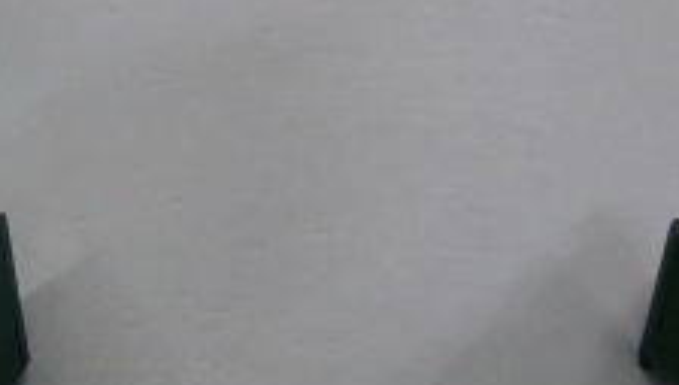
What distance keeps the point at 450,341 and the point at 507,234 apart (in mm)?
21

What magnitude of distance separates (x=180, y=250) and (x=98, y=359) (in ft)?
0.069

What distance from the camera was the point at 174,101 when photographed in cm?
11.8

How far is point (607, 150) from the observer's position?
12.1 cm

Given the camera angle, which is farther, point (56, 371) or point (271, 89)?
point (271, 89)

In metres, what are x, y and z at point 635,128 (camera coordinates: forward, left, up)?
(0.124, -0.053, 0.011)

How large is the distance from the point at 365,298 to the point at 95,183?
49 millimetres

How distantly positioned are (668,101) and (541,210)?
0.117ft

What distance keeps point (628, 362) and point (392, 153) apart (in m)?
0.050

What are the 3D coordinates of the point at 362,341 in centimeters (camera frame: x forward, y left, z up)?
(9.9, -0.3, -2.3)

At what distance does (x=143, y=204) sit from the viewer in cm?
10.7

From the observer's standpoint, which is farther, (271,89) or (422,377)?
(271,89)

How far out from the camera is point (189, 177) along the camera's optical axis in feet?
0.362

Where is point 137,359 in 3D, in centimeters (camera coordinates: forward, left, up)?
(9.4, 3.0, -2.5)

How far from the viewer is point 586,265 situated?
0.109 meters

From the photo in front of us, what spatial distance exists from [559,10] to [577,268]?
0.181 feet

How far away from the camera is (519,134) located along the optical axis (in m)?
0.121

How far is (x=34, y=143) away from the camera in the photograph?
0.364ft

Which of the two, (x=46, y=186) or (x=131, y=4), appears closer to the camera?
(x=46, y=186)

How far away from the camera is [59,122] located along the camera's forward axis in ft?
0.373

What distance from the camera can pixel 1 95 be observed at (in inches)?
4.54
